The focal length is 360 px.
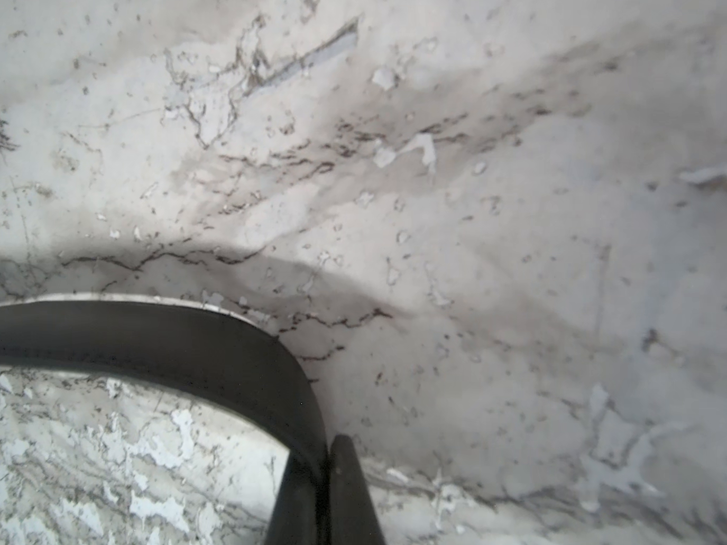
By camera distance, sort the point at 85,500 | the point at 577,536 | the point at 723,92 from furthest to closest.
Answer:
the point at 85,500 → the point at 577,536 → the point at 723,92

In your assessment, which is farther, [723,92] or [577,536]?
[577,536]

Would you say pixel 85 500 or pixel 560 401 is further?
pixel 85 500

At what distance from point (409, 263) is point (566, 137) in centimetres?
4.5

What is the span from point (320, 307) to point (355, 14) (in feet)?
0.249

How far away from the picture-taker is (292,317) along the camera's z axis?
0.356 feet

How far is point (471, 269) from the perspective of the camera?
98mm

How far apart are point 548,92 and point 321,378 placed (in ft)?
0.303

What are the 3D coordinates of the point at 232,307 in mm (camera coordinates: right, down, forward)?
(-43, 11, 111)

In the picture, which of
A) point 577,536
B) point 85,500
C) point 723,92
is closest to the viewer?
point 723,92

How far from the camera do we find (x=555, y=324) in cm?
9.7

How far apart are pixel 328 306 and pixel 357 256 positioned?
17 millimetres

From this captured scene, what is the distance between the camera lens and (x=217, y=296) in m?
0.112

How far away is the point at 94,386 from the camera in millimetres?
126

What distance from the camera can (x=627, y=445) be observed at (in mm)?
99

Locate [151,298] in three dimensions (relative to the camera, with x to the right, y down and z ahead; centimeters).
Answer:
(-7.5, 0.9, 11.6)

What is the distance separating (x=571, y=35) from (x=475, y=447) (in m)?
0.099

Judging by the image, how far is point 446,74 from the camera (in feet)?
0.301

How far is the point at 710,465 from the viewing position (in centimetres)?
9.7

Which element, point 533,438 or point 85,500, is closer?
point 533,438

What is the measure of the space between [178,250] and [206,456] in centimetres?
6.9

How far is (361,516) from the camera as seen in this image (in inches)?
2.79

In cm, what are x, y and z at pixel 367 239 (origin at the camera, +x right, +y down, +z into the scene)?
(0.1, -0.9, 10.1)
